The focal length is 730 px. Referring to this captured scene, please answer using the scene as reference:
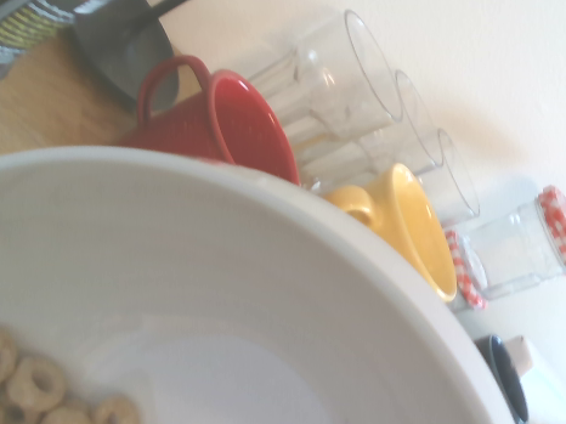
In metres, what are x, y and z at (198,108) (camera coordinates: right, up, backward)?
(-0.045, 0.055, -0.390)

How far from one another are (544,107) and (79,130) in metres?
0.40

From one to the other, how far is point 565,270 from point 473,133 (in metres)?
0.14

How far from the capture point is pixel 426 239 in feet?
1.82

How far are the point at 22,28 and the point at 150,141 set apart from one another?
116 mm

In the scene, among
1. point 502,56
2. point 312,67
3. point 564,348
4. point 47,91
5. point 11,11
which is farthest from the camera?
point 564,348

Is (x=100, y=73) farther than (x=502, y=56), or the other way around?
(x=502, y=56)

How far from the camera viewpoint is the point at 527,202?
0.67 metres

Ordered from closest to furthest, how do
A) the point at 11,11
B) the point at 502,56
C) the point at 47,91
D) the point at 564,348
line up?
the point at 11,11
the point at 47,91
the point at 502,56
the point at 564,348

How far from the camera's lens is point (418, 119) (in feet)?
1.95

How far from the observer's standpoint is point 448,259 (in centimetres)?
55.9

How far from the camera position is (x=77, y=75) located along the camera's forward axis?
0.44 metres

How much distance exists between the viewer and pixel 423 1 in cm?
55.0

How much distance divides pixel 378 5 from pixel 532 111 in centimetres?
17.6

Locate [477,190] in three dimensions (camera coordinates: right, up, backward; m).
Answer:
(0.181, 0.020, -0.675)

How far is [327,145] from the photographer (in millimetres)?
552

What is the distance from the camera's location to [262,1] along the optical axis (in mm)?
545

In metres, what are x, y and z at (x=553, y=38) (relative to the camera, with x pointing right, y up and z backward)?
(0.217, 0.140, -0.578)

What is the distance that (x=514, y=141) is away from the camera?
64.5 cm

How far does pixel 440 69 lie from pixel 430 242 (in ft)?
0.48

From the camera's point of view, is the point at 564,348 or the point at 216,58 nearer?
the point at 216,58

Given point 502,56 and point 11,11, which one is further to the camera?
point 502,56

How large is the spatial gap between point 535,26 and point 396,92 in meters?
0.12
